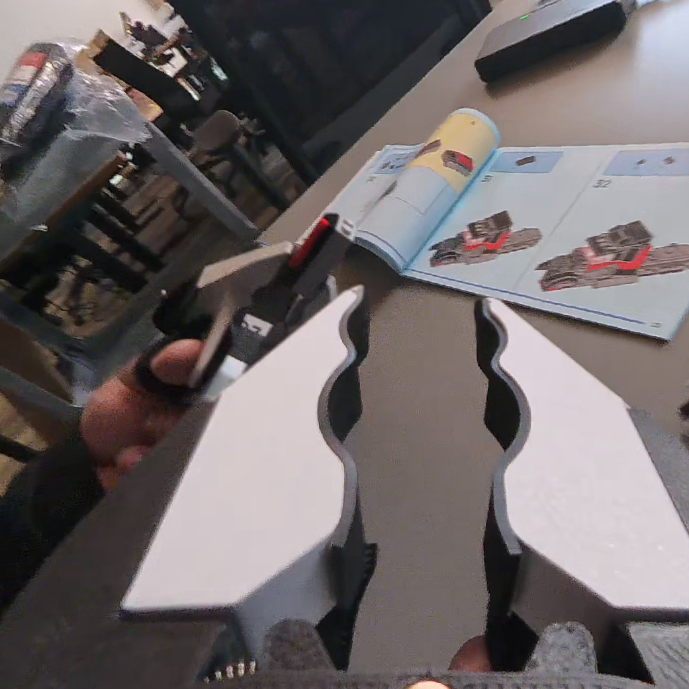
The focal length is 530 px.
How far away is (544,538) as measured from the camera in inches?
2.69

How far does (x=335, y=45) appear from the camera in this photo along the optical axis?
961 millimetres

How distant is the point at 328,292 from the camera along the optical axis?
0.227 meters

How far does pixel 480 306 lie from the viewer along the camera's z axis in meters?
0.133

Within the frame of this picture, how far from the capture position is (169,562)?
7.2cm

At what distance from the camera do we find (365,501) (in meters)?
0.272
